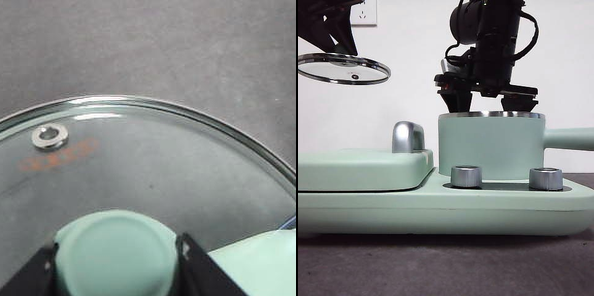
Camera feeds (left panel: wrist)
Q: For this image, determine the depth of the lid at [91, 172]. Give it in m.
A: 0.162m
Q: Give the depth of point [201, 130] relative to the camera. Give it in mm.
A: 174mm
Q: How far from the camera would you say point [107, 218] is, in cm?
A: 11.0cm
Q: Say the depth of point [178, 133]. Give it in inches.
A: 6.8in
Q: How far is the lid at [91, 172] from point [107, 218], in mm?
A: 54mm
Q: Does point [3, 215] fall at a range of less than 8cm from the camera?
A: No
